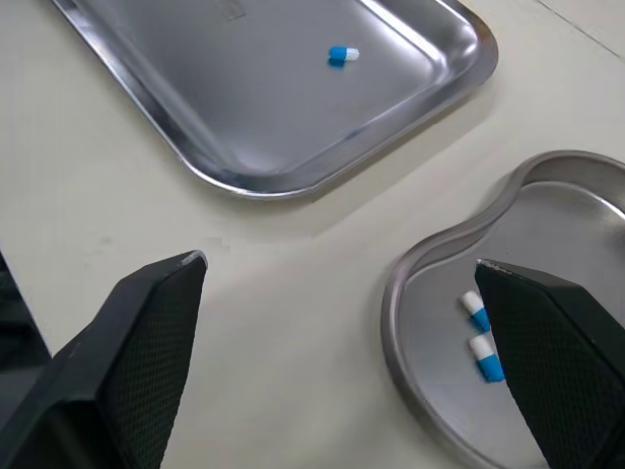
**Along the viewing direction, how far away is the point at (432, 311) (centimeters)? Leave out the unit.**
17.8

**Can you see whether the point at (350, 172) or the point at (609, 317) is farther from the camera?**
point at (350, 172)

**For the log: distance between the point at (495, 57) and the point at (350, 172) (centimeters)? Leave out the unit.**
11.7

**Let me know how far beyond the point at (142, 244) the point at (286, 127) sits along the viewing direction. [centimeters] Leave out the unit.**
3.8

**For this image, determine the depth of the point at (495, 57). [centimeters] Leave out the unit.**
23.4

**Guess how far the point at (442, 159) is from the lens. [centimeters] Leave out the unit.**
22.4

**Judging from the image, how far is the point at (432, 311) from the point at (442, 159) (centimeters)? Leave out the unit.**
9.2

